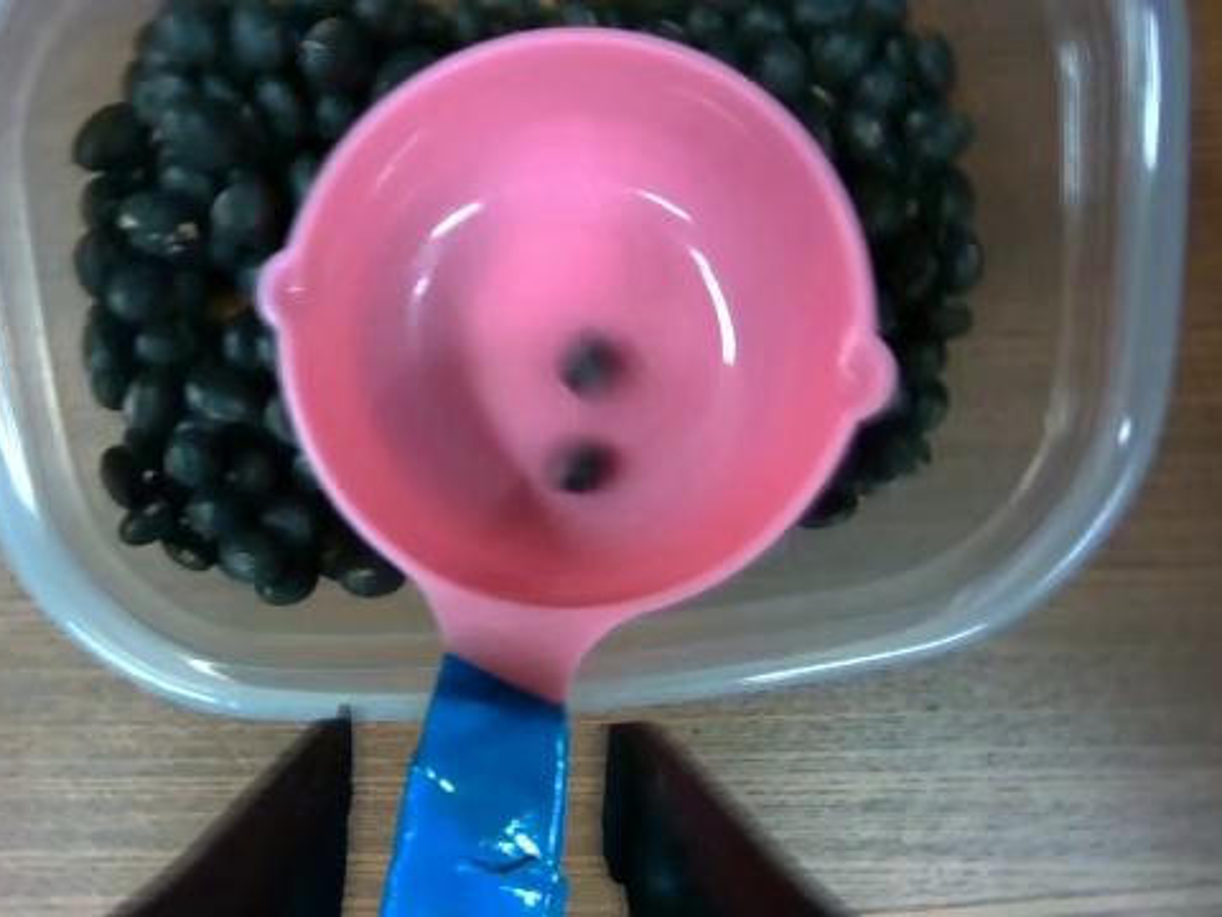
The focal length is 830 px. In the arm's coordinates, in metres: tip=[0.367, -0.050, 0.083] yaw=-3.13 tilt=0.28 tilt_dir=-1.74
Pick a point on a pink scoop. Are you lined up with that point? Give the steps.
Pink scoop: at (576, 189)
Spot straight below the gripper: (471, 546)
Gap right in the image ≈ 0.013 m
Gap up in the image ≈ 0.068 m
Image right, in the arm's axes = (cos(yaw), sin(yaw)) = (cos(-3.13), sin(-3.13)) = (-1.000, -0.012)
Image up, in the arm's axes = (-sin(yaw), cos(yaw)) = (0.012, -1.000)
Move = gap right × image right + gap up × image up = 0.013 × (-1.000, -0.012) + 0.068 × (0.012, -1.000) = (-0.012, -0.068) m
New position = tip + move = (0.367, -0.050) + (-0.012, -0.068) = (0.355, -0.118) m
Distance to move = √((-0.012)² + (-0.068)²) = 0.069 m
Lined up (within 0.02 m)? 0.069 ≥ 0.02, so no
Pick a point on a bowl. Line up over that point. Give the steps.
Bowl: at (869, 594)
Spot straight below the gripper: (471, 546)
Gap right in the image ≈ 0.056 m
Gap up in the image ≈ 0.012 m (measured parallel to the ground, though from here the point appears below the landing spot)
Image right, in the arm's axes = (cos(yaw), sin(yaw)) = (cos(-3.13), sin(-3.13)) = (-1.000, -0.012)
Image up, in the arm's axes = (-sin(yaw), cos(yaw)) = (0.012, -1.000)
Move = gap right × image right + gap up × image up = 0.056 × (-1.000, -0.012) + 0.012 × (0.012, -1.000) = (-0.056, -0.013) m
New position = tip + move = (0.367, -0.050) + (-0.056, -0.013) = (0.311, -0.063) m
Distance to move = √((-0.056)² + (-0.013)²) = 0.057 m
Lined up before moving (within 0.02 m)? 0.057 ≥ 0.02, so no
